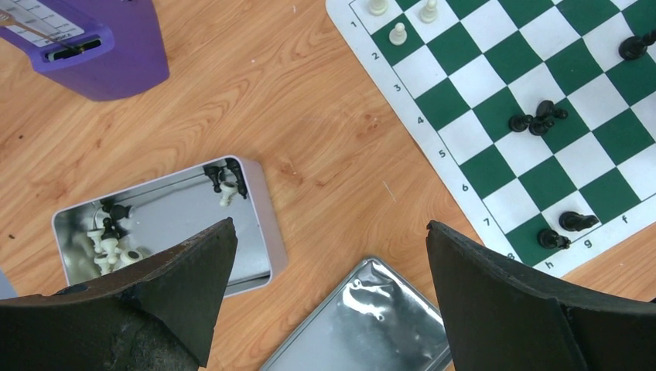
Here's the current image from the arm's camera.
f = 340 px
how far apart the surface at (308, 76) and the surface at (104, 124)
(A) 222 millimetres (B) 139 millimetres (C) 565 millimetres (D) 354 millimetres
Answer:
A
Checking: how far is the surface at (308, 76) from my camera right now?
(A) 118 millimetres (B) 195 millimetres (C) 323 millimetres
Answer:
C
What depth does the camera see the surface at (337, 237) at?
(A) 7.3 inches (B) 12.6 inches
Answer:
B
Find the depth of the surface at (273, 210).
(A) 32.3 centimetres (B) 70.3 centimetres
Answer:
A
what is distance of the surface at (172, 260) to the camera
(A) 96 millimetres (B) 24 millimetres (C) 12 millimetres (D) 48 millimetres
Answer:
A
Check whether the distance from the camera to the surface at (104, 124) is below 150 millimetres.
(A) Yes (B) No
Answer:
B
